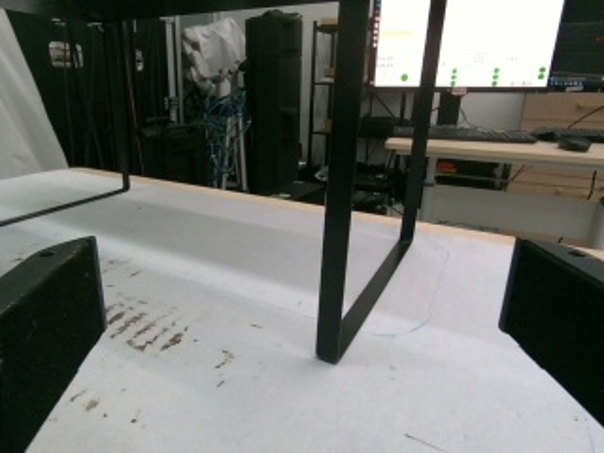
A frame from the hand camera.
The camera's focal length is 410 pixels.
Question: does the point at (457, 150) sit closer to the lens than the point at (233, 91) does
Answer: yes

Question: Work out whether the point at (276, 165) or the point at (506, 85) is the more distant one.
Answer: The point at (276, 165).

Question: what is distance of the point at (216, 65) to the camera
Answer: Close to 215cm.

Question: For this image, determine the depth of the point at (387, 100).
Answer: It's 309cm away.

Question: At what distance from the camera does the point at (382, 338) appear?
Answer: Roughly 24cm from the viewpoint.

